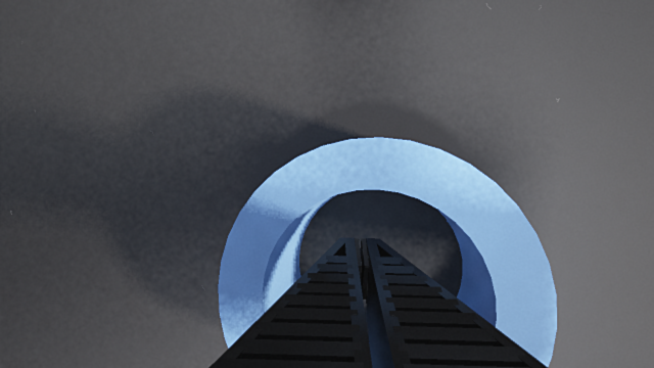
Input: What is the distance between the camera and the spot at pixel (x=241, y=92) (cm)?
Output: 16.5 cm.
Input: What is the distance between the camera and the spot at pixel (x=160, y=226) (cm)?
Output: 17.6 cm.
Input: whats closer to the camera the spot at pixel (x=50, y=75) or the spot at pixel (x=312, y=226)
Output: The spot at pixel (x=312, y=226).
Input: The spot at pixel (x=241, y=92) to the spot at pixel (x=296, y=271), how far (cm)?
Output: 9.2 cm.
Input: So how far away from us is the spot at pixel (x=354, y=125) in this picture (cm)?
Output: 15.5 cm.
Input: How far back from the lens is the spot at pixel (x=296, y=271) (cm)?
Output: 15.8 cm.
